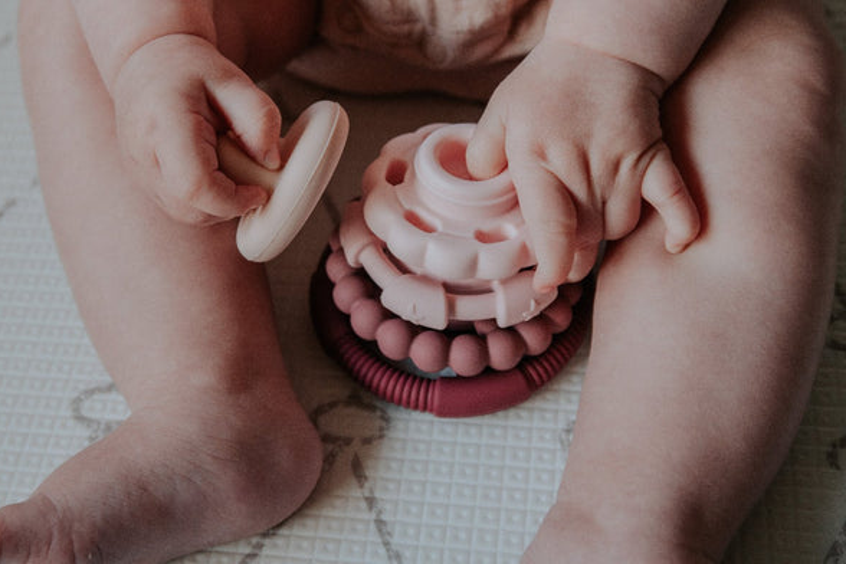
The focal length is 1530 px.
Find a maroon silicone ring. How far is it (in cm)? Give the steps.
Location: (440, 387)
Opposite edges: (323, 344), (550, 379)
Apparent span = sqrt((550 - 323)^2 + (379 - 344)^2) = 230 px
True span: about 8.3 cm
Distance from the camera = focal length * true span / apparent span = 1530 * 8.3 / 230 = 55.2 cm
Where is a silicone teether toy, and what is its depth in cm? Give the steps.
Location: (439, 285)
Opposite edges: (381, 150), (494, 409)
Apparent span = sqrt((494 - 381)^2 + (409 - 150)^2) = 283 px
True span: about 9.9 cm
Distance from the camera = focal length * true span / apparent span = 1530 * 9.9 / 283 = 53.5 cm
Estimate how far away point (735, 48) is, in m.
0.537
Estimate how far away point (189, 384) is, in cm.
52.5
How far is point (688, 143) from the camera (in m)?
0.525
